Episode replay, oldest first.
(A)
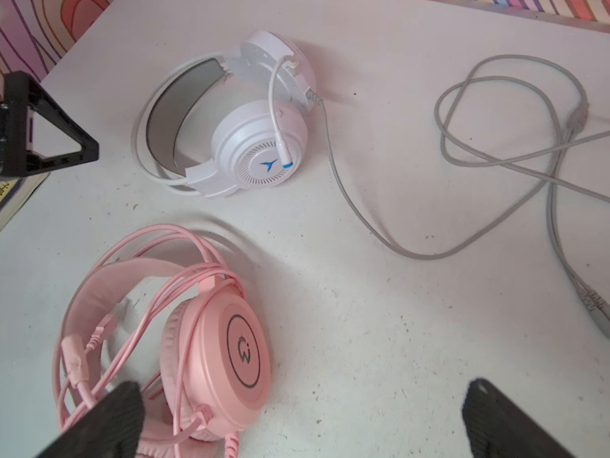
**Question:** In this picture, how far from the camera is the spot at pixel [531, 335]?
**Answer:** 28.8 cm.

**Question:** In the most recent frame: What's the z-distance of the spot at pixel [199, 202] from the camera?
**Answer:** 39.3 cm.

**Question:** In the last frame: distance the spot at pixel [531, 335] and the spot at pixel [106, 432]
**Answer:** 31.6 cm.

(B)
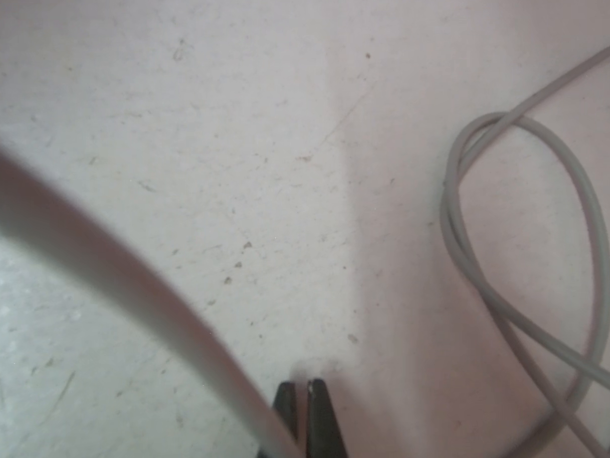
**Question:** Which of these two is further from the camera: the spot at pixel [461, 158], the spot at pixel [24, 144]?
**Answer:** The spot at pixel [461, 158].

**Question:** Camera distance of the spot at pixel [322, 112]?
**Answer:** 11.7 cm.

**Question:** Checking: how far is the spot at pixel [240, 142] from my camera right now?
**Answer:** 10.8 cm.

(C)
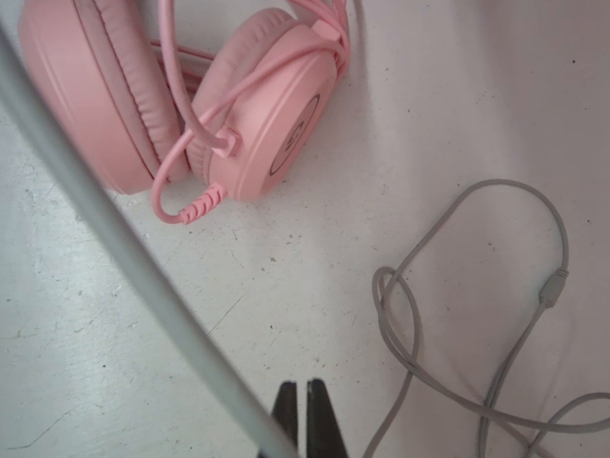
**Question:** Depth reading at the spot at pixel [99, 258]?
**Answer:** 22.2 cm.

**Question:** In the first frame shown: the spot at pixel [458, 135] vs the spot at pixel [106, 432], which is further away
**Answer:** The spot at pixel [458, 135].

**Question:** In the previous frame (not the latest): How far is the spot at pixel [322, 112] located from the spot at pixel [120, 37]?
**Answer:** 6.8 cm.

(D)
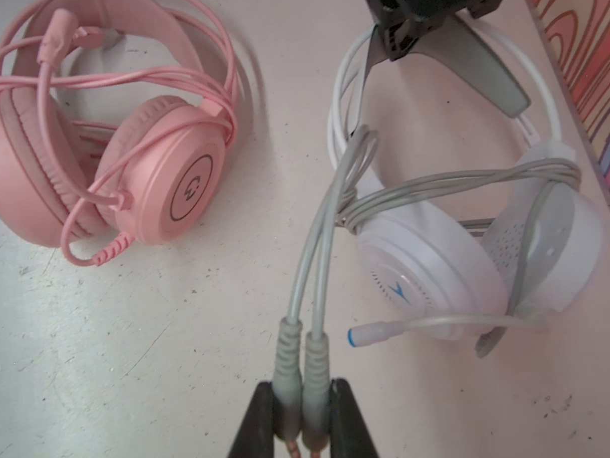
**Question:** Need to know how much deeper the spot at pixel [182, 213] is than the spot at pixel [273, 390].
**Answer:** 16.6 cm.

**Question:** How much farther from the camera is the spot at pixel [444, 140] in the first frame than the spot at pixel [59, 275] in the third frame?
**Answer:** 14.3 cm.

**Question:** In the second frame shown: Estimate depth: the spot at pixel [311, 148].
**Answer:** 11.4 cm.

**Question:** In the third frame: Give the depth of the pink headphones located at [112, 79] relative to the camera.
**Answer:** 13.6 cm.

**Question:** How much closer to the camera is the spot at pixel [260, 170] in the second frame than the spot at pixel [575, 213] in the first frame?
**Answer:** 20.5 cm.

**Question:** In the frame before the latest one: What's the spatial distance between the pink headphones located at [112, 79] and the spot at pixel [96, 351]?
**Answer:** 16.6 cm.

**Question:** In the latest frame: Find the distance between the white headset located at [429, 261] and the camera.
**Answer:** 17.9 cm.

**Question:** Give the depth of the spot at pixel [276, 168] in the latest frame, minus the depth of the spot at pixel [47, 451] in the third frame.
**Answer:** 10.7 cm.

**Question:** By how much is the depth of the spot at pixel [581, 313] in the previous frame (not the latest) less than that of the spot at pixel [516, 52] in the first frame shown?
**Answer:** 8.1 cm.

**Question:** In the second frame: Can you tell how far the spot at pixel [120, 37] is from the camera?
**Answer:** 10.3 cm.

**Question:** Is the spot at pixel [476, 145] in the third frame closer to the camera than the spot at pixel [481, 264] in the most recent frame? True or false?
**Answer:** False.

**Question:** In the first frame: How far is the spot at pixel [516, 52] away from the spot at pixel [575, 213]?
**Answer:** 19.3 cm.

